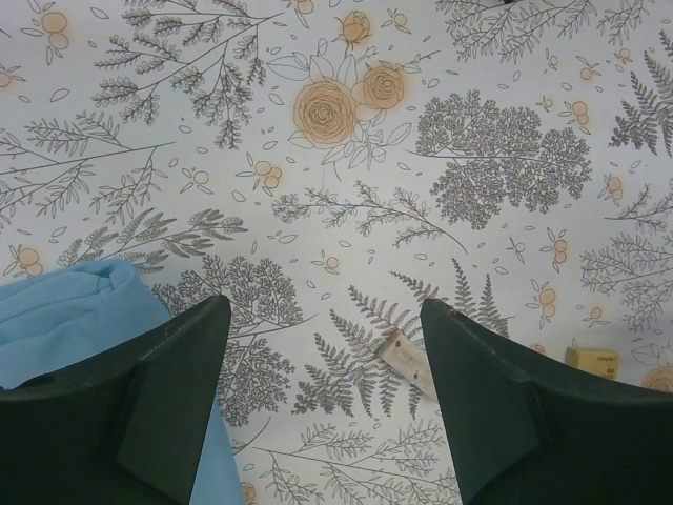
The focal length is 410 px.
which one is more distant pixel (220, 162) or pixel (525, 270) Pixel (525, 270)
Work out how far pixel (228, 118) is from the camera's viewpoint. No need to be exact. 0.24 m
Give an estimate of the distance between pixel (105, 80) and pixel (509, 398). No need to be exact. 0.26 m
